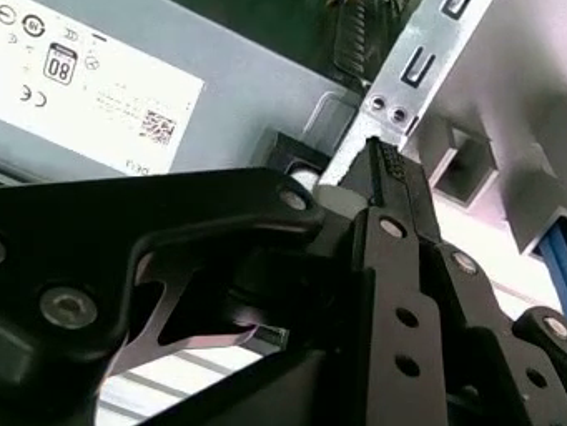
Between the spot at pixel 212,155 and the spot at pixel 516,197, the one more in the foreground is the spot at pixel 212,155.
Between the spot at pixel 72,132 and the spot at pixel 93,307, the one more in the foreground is the spot at pixel 93,307.
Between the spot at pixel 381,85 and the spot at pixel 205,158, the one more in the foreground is the spot at pixel 381,85.
